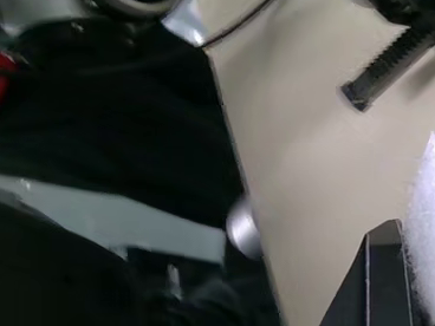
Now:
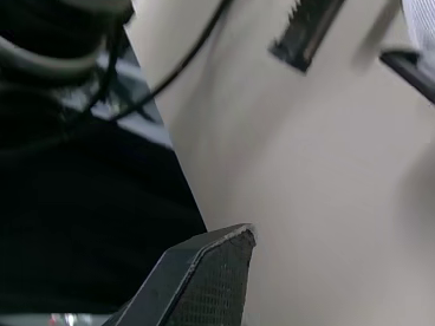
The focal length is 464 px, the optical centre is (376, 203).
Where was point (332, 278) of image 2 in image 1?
hidden
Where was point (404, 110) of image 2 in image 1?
out of view
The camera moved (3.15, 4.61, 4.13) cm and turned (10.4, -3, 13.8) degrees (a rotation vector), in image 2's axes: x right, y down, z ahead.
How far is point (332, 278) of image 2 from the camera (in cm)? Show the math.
Same point in image 1: hidden, so can't triangulate
Depth ≈ 16.1 cm
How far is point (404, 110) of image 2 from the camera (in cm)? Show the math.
Same point in image 1: out of view, so can't triangulate
Depth ≈ 15.2 cm
